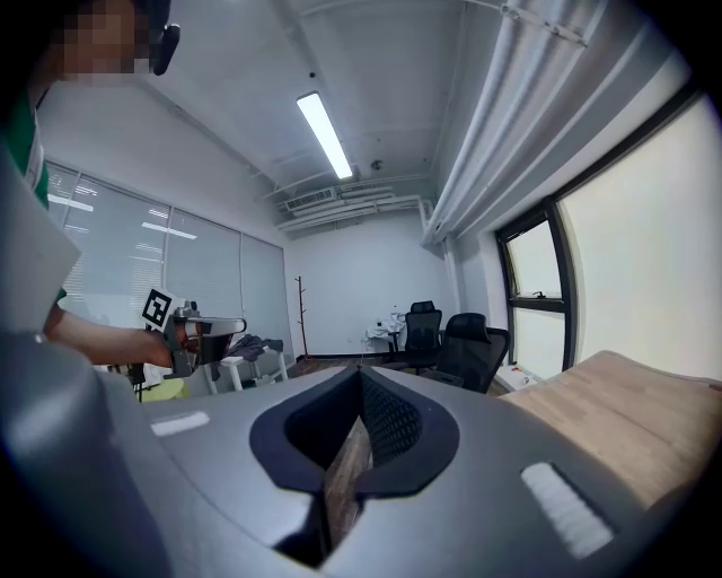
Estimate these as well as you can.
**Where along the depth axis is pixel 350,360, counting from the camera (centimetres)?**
approx. 297.1 cm

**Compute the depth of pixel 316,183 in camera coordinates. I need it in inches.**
approx. 109.8 in

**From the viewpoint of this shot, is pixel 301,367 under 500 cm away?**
yes

